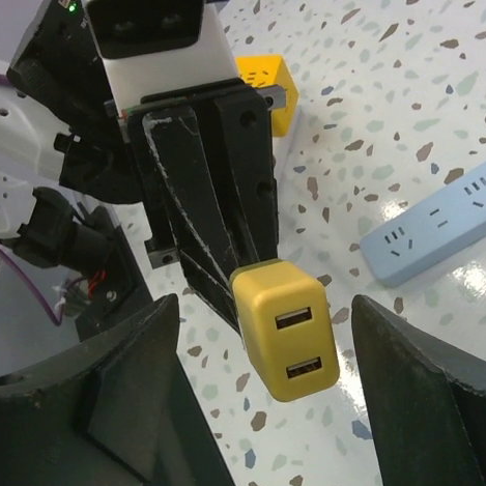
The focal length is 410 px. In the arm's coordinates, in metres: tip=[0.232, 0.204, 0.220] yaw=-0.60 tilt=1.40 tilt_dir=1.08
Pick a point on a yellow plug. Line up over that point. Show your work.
Yellow plug: at (279, 299)
Going straight down, the gripper lands at: (264, 303)
Offset right in the picture ~ 0.016 m
Offset up in the picture ~ -0.007 m
Picture right, in the arm's axes = (cos(yaw), sin(yaw)) = (cos(-0.60), sin(-0.60)) = (0.825, -0.565)
Picture up, in the arm's axes = (-sin(yaw), cos(yaw)) = (0.565, 0.825)
Move = offset right * picture right + offset up * picture up = 0.016 * (0.825, -0.565) + (-0.007) * (0.565, 0.825) = (0.009, -0.015) m
Goal = tip + move = (0.232, 0.204) + (0.009, -0.015) = (0.241, 0.189) m
Distance to move = sqrt(0.009**2 + (-0.015)**2) = 0.017 m
Lined up before the move (within 0.02 m)? 0.017 < 0.02, so yes
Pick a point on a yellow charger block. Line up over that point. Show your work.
Yellow charger block: at (261, 72)
Going straight down, the gripper lands at: (264, 303)
Offset right in the picture ~ -0.075 m
Offset up in the picture ~ 0.296 m
Picture right, in the arm's axes = (cos(yaw), sin(yaw)) = (cos(-0.60), sin(-0.60)) = (0.825, -0.565)
Picture up, in the arm's axes = (-sin(yaw), cos(yaw)) = (0.565, 0.825)
Move = offset right * picture right + offset up * picture up = -0.075 * (0.825, -0.565) + 0.296 * (0.565, 0.825) = (0.105, 0.287) m
Goal = tip + move = (0.232, 0.204) + (0.105, 0.287) = (0.337, 0.491) m
Distance to move = sqrt(0.105**2 + 0.287**2) = 0.306 m
Lined up before the move (within 0.02 m)? 0.306 >= 0.02, so no
